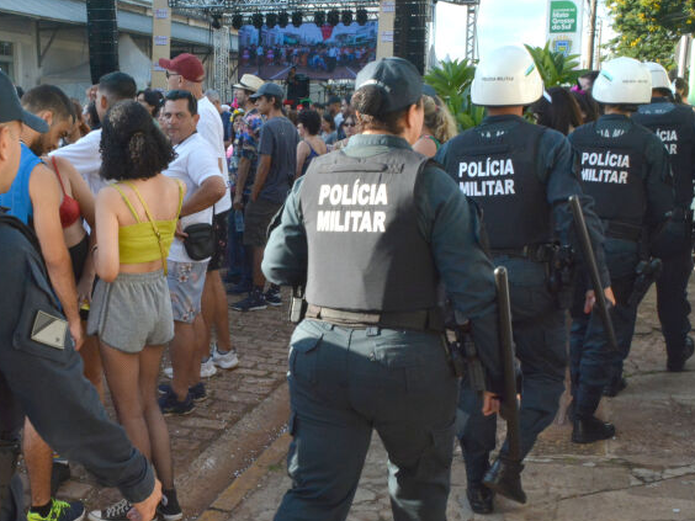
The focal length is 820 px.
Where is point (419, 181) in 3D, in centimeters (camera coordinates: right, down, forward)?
(23, -25, 268)

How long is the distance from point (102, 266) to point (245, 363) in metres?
2.83

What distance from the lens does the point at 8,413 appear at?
1923 millimetres

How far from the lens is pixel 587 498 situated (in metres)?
4.02

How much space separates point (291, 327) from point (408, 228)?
16.4 feet

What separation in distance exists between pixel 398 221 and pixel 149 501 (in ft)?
3.86

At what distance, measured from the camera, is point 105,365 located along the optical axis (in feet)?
12.1

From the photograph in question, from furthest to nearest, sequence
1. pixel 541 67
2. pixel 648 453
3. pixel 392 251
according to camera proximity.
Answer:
1. pixel 541 67
2. pixel 648 453
3. pixel 392 251

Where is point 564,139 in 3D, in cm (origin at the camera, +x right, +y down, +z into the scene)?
(97, -54, 384)

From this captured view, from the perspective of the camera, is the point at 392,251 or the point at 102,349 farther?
the point at 102,349

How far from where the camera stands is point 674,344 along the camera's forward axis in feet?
19.9

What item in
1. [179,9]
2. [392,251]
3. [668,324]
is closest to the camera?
[392,251]

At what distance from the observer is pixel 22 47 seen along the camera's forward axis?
63.8 feet

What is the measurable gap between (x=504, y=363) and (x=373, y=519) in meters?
1.24

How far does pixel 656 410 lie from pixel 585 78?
4.26 m

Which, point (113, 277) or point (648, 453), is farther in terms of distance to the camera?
point (648, 453)

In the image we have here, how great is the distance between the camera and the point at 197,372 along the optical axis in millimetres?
5441

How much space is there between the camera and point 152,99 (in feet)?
19.6

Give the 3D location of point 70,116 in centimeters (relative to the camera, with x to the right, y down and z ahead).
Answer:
(-142, -74, 411)

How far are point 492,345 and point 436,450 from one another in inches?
16.3

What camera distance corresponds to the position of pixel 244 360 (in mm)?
6423

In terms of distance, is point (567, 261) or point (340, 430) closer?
point (340, 430)

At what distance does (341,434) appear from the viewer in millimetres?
2684
